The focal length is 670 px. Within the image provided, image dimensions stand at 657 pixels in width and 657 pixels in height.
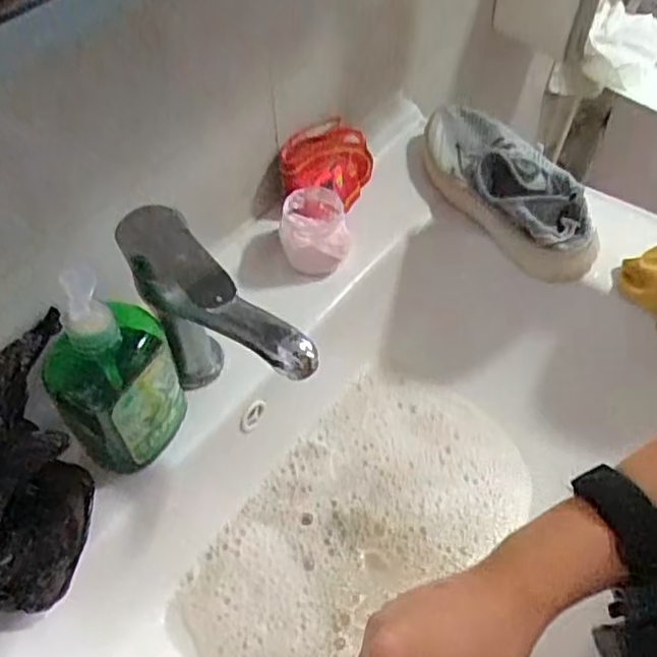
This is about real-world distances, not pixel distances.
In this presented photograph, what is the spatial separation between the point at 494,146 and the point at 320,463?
1.144ft

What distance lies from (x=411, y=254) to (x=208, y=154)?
21.9cm

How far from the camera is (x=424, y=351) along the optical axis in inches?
26.21

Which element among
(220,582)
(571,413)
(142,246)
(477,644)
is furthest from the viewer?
(571,413)

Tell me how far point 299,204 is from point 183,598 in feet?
1.161

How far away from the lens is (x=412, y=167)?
0.687m

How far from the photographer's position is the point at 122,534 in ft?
1.572

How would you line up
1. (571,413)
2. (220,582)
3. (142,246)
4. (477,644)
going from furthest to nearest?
(571,413) → (220,582) → (142,246) → (477,644)

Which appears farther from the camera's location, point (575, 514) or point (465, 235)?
point (465, 235)

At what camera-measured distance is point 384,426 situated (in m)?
0.652

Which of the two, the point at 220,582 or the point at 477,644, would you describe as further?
the point at 220,582

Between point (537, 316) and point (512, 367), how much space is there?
5.4 centimetres

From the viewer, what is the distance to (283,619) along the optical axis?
0.545m

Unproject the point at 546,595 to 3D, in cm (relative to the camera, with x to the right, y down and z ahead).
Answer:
(10.6, 12.9, 32.6)

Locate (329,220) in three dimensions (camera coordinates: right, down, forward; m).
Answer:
(0.000, -0.101, 0.630)

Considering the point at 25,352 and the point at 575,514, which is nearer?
the point at 575,514

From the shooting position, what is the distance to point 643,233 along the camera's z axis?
2.022ft

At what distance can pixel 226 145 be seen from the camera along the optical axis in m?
0.585

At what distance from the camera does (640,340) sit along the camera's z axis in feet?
1.984

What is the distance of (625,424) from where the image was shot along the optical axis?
61.3cm

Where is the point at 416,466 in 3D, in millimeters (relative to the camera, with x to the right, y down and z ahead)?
(81, 128, 623)

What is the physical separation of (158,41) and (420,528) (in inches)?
17.78

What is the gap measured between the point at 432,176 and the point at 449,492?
1.017 ft
